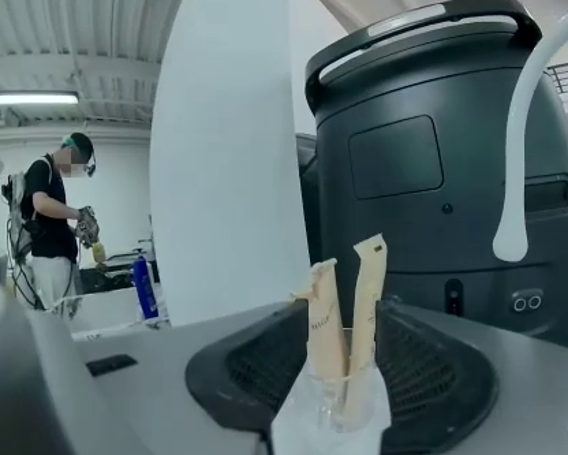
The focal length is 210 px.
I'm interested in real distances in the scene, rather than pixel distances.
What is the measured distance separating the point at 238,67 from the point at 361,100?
0.232m

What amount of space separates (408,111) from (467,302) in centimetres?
32.8

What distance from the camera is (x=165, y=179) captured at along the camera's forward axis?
26.3cm

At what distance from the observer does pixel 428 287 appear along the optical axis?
27.4 cm

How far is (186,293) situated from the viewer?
277 mm

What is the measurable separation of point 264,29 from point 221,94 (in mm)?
206

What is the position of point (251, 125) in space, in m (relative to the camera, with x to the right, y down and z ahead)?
(-0.060, -0.170, 0.330)

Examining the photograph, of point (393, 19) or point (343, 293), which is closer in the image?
point (393, 19)

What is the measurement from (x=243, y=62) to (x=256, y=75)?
0.111 ft

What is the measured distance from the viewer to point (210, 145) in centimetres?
29.5

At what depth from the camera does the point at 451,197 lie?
0.770ft

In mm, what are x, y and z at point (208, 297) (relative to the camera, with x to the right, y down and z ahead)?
(-108, 97, 293)

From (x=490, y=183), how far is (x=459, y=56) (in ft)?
0.731

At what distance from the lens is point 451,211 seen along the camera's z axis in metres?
0.237

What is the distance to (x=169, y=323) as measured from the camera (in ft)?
0.867

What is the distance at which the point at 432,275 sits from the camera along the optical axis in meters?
0.268

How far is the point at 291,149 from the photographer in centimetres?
37.3

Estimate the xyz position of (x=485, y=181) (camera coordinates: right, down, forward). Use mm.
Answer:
(282, -60, 198)

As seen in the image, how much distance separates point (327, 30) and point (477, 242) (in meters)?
3.033

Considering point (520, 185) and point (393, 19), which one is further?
point (393, 19)
